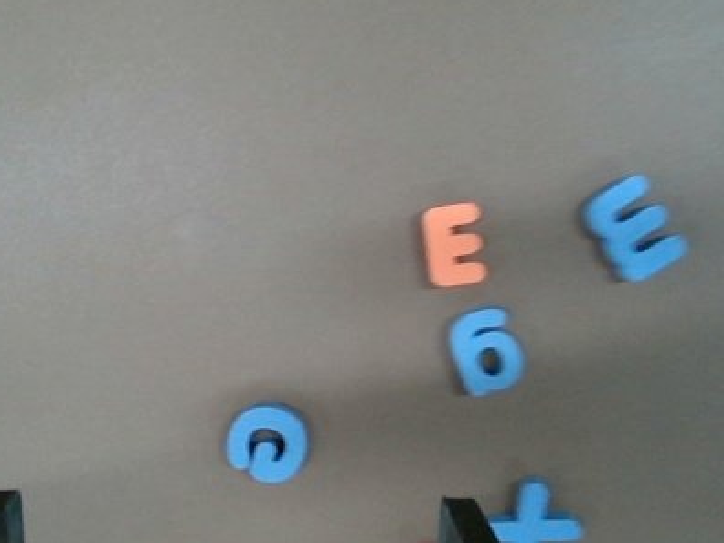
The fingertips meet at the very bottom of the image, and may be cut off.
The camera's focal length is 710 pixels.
What's the forward offset of the orange letter from the fingertips along the tool axis? Write numbers in words.

Twelve centimetres.

how far is the orange letter off the gripper centerline, left or right? Write numbers in words.

Right: eight centimetres.

In the hand cam, gripper up or down to aim squarely at the orange letter?

Up.

